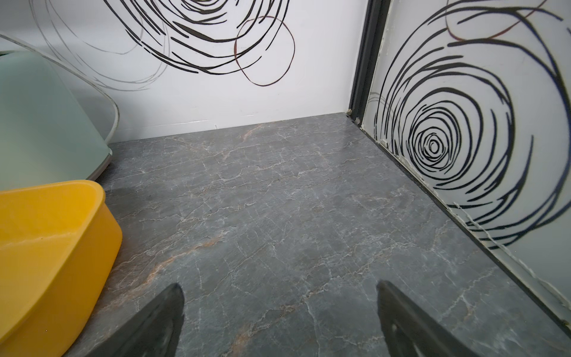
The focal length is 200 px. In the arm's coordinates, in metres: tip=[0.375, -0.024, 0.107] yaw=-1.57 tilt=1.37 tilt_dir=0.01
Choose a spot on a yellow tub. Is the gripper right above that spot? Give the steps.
Yellow tub: at (60, 231)
Spot straight below the gripper: (286, 354)
Gap right in the picture ≈ -0.267 m
Gap up in the picture ≈ 0.105 m
Picture right, in the arm's axes = (cos(yaw), sin(yaw)) = (cos(-1.57), sin(-1.57)) = (0.001, -1.000)
Picture up, in the arm's axes = (-sin(yaw), cos(yaw)) = (1.000, 0.001)
Move = gap right * picture right + gap up * picture up = -0.267 * (0.001, -1.000) + 0.105 * (1.000, 0.001) = (0.105, 0.267) m
Goal = tip + move = (0.375, -0.024) + (0.105, 0.267) = (0.480, 0.243) m
Distance to move = sqrt(0.105^2 + 0.267^2) = 0.287 m
Lined up (within 0.02 m)? 0.287 >= 0.02, so no
